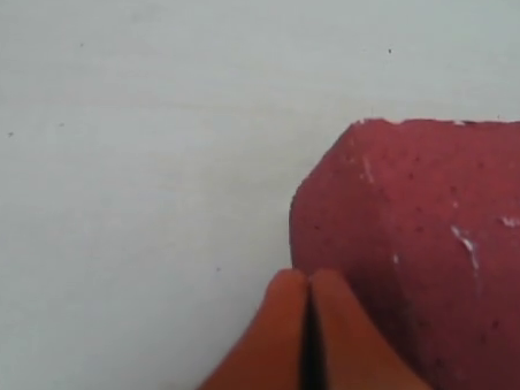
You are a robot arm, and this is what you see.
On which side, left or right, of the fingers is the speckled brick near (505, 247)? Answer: I'd say right.
